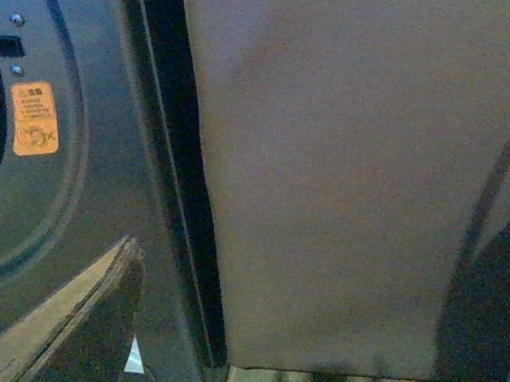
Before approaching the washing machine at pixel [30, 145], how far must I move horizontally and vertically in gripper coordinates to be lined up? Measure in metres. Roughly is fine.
0.21 meters left and 0.13 meters down
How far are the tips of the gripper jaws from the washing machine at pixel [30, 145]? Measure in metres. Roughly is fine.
0.35 meters
